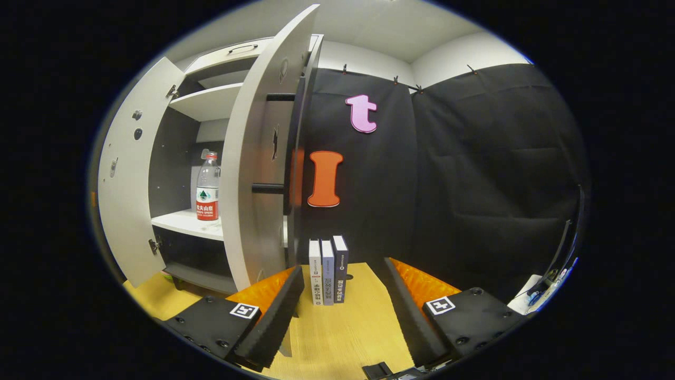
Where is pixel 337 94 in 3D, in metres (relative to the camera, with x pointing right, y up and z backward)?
(-0.007, 0.684, -0.856)

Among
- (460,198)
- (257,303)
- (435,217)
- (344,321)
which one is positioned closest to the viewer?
(257,303)

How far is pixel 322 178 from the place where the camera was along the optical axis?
80.5cm

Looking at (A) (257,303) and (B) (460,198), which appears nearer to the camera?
(A) (257,303)

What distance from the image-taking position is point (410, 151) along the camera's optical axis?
0.92m

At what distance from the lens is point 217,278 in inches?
14.77

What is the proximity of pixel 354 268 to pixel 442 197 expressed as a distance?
63.1cm

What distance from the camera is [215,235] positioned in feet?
1.00

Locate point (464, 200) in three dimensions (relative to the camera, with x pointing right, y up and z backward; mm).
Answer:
(624, -34, -669)

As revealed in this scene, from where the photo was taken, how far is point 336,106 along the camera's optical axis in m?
0.85

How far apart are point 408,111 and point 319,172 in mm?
763

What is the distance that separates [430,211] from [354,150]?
569 mm

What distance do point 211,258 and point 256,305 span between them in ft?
2.07

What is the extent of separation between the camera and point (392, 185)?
892 millimetres

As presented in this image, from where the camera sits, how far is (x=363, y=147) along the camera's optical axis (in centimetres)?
87.0

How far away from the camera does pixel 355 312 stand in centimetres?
46.0

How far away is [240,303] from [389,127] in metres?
1.05

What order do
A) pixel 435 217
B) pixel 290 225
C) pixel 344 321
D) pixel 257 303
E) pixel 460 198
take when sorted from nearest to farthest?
pixel 257 303 → pixel 290 225 → pixel 344 321 → pixel 460 198 → pixel 435 217

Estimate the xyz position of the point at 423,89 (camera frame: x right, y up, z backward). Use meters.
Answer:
(0.599, 0.841, -0.873)

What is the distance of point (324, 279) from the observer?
46.4 cm

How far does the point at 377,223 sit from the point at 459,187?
493 mm

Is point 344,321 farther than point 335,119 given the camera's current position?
No

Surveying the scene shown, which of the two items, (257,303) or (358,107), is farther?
(358,107)
